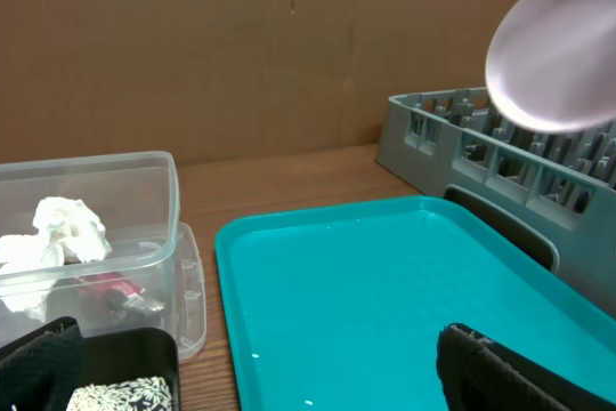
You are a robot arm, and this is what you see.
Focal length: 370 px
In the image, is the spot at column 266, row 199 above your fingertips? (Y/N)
Y.
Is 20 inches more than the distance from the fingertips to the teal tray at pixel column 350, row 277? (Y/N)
Y.
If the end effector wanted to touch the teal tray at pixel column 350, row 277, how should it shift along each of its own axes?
Right 3.4 inches / down 5.9 inches / forward 8.8 inches.
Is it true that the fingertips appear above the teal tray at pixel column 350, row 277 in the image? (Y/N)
N.
